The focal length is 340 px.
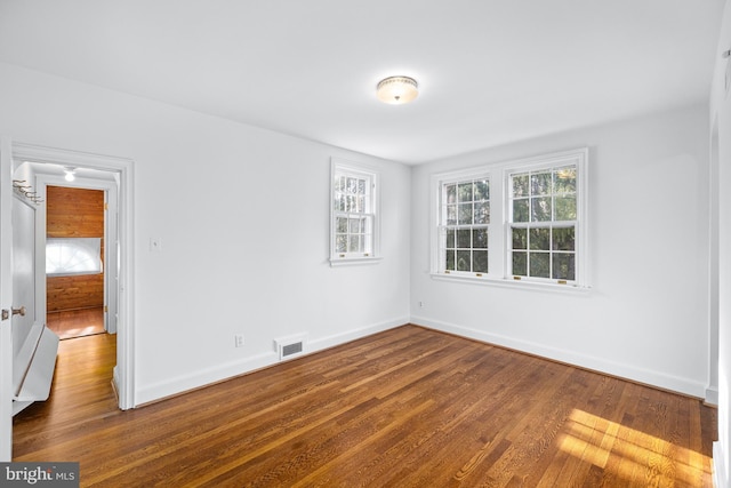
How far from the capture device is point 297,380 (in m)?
3.38

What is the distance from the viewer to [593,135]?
3615 mm

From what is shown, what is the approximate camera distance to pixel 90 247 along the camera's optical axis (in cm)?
669

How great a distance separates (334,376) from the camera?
3469 millimetres

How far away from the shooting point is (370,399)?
297 centimetres

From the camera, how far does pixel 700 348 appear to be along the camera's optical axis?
3.03 meters

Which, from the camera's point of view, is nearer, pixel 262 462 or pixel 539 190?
pixel 262 462

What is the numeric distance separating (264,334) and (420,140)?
2.84 m

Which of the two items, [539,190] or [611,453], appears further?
[539,190]

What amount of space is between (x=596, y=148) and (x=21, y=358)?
601cm

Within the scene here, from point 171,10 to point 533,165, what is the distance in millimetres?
3779

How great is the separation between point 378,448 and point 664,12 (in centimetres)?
303

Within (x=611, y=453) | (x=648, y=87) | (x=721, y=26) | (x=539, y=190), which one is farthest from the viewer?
(x=539, y=190)

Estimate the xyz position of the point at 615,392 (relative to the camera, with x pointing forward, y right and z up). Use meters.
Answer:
(3.13, 2.27, -1.35)

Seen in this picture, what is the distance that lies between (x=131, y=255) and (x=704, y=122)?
5009 mm

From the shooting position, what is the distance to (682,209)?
3090 mm

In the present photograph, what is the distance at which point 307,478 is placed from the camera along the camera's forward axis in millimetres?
2002

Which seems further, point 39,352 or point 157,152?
point 39,352

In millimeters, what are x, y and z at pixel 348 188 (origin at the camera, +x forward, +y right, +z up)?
(4715, -227, 768)

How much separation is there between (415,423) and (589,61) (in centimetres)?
284

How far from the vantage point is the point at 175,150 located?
10.1 ft

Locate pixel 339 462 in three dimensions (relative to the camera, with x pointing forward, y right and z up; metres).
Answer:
(2.15, -0.16, -1.36)

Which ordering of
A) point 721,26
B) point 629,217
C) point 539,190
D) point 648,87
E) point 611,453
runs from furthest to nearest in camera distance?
point 539,190 > point 629,217 > point 648,87 > point 611,453 > point 721,26
